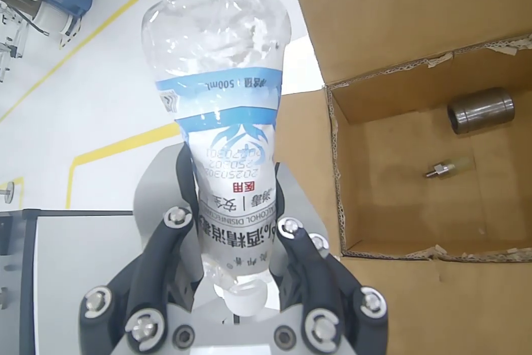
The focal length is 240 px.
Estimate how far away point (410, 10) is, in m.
0.25
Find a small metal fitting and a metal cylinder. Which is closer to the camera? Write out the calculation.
Small metal fitting: pixel (445, 168), depth ~ 35.6 cm
Metal cylinder: pixel (482, 109), depth ~ 32.0 cm
Depths: 32.0 < 35.6
Closer to the camera: metal cylinder
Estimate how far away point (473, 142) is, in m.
0.36
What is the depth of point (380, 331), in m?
0.06
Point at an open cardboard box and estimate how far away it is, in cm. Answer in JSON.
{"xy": [437, 295], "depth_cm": 23.3}
